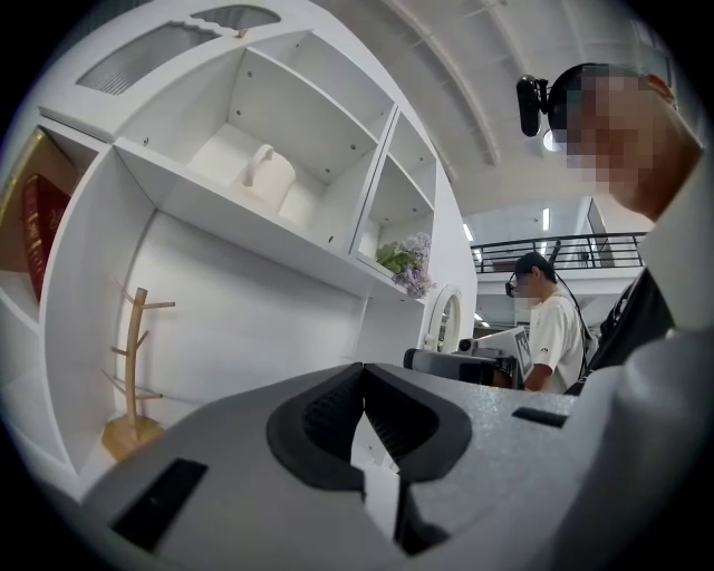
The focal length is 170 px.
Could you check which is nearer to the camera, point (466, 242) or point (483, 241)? point (466, 242)
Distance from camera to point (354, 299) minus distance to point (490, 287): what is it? -2.574 meters
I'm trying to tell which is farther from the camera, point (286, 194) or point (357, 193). point (357, 193)
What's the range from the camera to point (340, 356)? 0.552 meters
